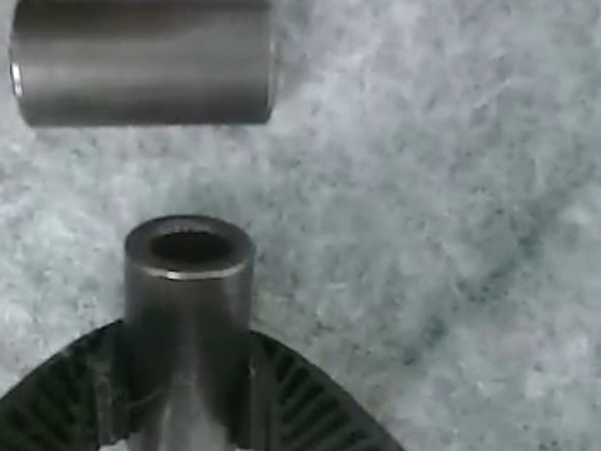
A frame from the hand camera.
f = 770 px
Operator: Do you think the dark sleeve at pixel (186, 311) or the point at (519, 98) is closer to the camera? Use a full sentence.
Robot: Looking at the dark sleeve at pixel (186, 311) and the point at (519, 98), the camera sits closer to the dark sleeve at pixel (186, 311).
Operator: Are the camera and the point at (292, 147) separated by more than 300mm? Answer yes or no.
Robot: no
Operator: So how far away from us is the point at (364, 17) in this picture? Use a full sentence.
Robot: In this image, the depth of the point at (364, 17) is roughly 119mm.
